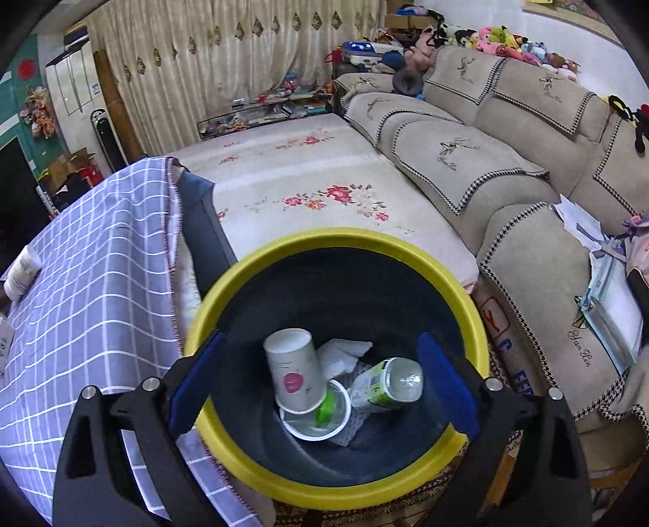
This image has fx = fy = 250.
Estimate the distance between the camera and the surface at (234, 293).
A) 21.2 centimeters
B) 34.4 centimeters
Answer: A
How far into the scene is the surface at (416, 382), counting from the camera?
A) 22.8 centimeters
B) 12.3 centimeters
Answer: A
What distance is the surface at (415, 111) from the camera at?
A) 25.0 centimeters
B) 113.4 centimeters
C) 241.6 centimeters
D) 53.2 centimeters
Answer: B
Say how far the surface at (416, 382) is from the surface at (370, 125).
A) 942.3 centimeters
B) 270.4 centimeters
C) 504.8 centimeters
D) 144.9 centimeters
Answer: D
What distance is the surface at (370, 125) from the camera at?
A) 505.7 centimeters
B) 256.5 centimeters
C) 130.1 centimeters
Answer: C
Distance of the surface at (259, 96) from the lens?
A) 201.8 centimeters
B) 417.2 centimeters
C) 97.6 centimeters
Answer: A
